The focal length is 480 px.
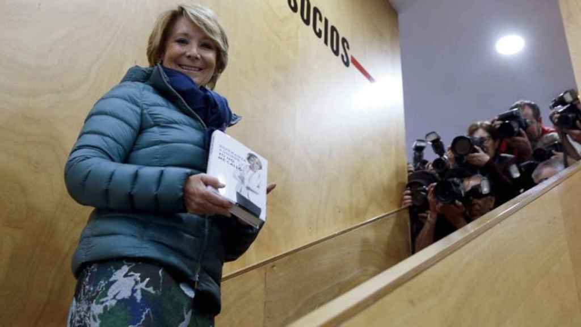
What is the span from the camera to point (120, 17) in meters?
1.34

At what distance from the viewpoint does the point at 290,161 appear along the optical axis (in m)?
1.83

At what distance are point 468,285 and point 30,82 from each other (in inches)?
42.9

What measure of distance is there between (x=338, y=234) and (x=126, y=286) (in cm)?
142

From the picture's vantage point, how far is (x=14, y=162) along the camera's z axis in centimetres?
104

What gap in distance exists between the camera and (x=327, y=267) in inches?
74.5

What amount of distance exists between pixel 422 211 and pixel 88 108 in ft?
6.52

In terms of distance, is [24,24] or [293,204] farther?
[293,204]

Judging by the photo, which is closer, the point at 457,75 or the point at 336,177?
the point at 336,177

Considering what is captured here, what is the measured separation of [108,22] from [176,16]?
0.44m

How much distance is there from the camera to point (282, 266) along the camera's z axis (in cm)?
167

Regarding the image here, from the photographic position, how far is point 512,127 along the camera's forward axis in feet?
7.93

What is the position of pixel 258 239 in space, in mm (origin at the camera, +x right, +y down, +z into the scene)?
(-108, 255, 1602)

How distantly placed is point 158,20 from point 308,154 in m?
1.08

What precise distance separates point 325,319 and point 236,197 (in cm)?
23

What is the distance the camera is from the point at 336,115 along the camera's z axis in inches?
88.0

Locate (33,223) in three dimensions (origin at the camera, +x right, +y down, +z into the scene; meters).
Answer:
(-0.56, 0.13, 1.05)

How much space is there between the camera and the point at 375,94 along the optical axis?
2.74 metres

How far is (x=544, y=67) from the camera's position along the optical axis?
4297 mm

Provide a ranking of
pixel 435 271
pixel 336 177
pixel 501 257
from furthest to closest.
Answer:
pixel 336 177 > pixel 501 257 > pixel 435 271

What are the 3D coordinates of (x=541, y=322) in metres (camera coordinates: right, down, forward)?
(0.65, 0.41, 1.22)

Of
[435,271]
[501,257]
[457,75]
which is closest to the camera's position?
[435,271]

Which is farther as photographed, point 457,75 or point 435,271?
point 457,75
